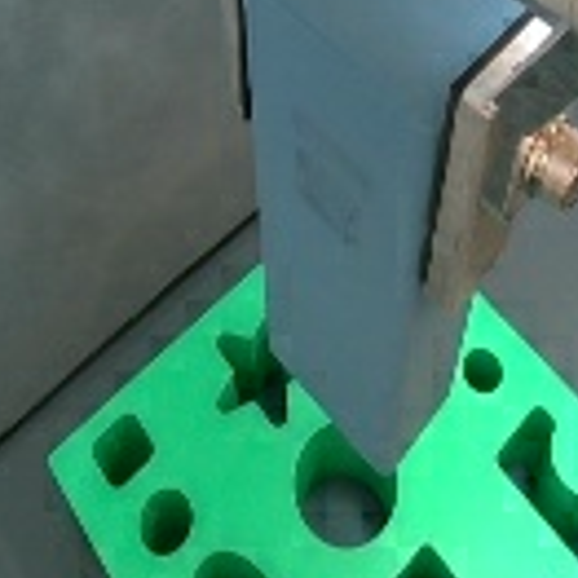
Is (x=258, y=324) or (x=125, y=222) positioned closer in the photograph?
(x=258, y=324)

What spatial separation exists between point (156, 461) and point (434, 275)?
0.253 m

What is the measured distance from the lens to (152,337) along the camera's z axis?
0.454 m

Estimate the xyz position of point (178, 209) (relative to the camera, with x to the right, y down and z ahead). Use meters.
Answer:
(-0.073, -0.040, 0.467)

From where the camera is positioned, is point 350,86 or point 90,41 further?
point 90,41

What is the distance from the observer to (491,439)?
1.167 ft

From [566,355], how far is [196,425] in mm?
238

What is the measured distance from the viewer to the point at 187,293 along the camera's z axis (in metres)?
0.469

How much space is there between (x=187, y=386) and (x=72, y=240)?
0.114 meters

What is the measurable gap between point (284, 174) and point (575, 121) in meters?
0.445

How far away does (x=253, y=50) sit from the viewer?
0.142 m

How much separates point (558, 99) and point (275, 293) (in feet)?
0.324

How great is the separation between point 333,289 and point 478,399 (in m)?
0.226

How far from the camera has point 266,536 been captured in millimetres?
337

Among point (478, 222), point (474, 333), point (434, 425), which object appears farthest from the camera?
point (474, 333)

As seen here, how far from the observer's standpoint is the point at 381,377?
0.547ft

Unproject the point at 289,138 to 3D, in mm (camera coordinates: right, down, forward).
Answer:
(0, -24, 147)

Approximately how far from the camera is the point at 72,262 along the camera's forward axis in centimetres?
43.3

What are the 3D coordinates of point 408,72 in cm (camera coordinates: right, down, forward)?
(2.0, -2.7, 11.6)

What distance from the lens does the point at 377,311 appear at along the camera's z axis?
6.04 inches

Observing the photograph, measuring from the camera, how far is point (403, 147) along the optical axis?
0.120m

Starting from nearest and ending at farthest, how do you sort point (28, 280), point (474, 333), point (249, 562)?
point (249, 562), point (474, 333), point (28, 280)

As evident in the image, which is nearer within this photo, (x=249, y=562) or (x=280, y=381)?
(x=249, y=562)
